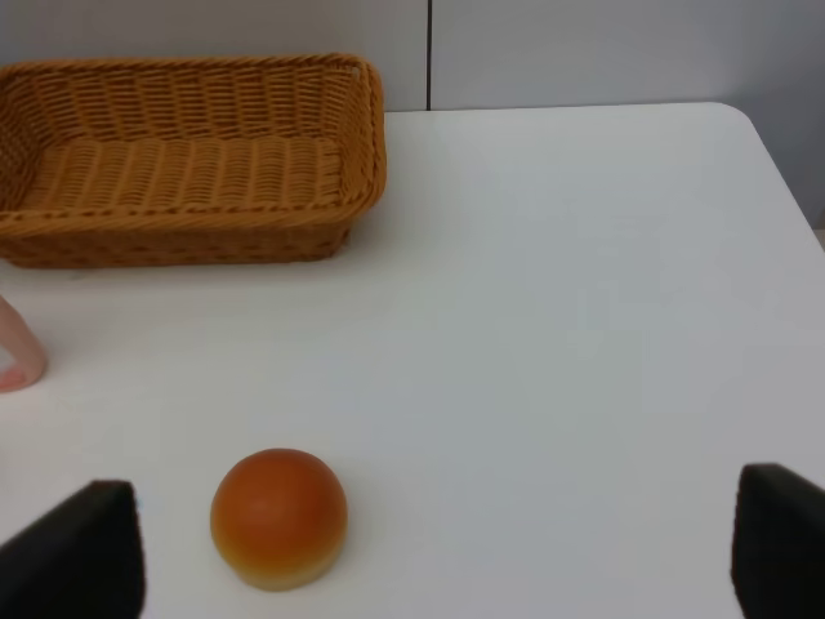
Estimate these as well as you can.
The peach at pixel (279,516) is roughly 0.066 m across.
The range from the camera to the peach at pixel (279,516) is 0.365 m.
